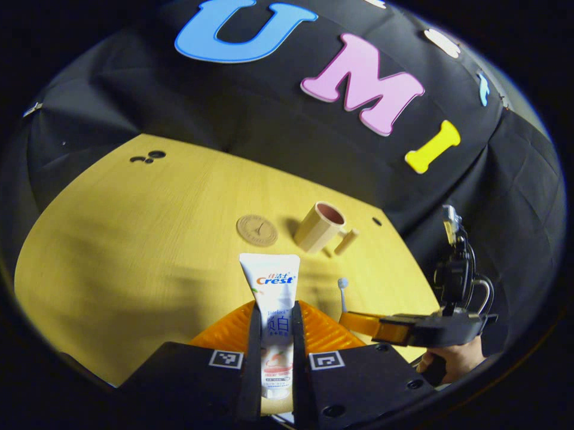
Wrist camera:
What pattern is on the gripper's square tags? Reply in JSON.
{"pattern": "black and white blocks"}
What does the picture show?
A gripper holds a tube of Crest toothpaste over a wooden table with a mug and a round coaster, while a second gripper reaches in from the right.
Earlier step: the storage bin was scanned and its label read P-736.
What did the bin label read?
It read P-736.
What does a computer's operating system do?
It manages the computer's hardware and lets programs run on it.
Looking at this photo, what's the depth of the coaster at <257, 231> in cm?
About 39.4 centimeters.
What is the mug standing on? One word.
Table
